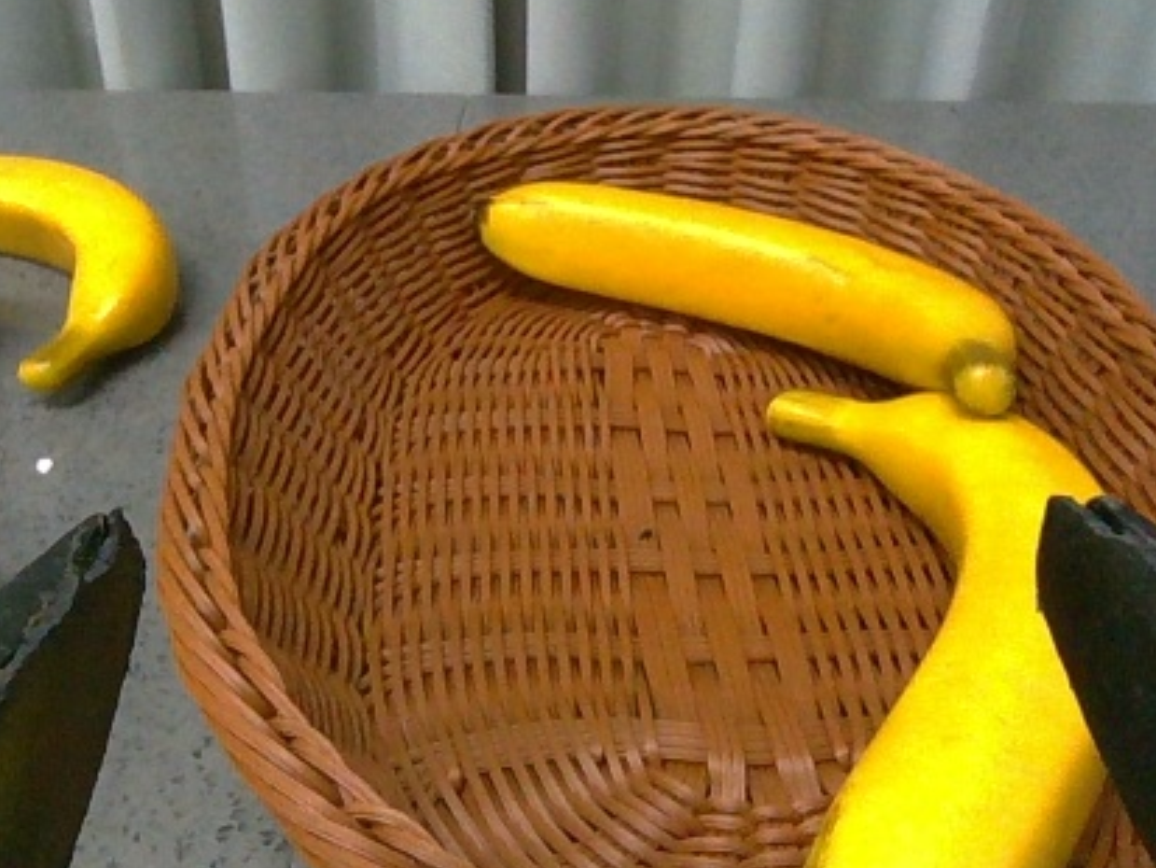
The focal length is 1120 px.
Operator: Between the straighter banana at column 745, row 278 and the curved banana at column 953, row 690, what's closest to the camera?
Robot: The curved banana.
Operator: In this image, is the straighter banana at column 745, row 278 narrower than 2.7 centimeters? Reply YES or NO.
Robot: NO.
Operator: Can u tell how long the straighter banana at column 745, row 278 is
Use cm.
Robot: About 17.6 centimeters.
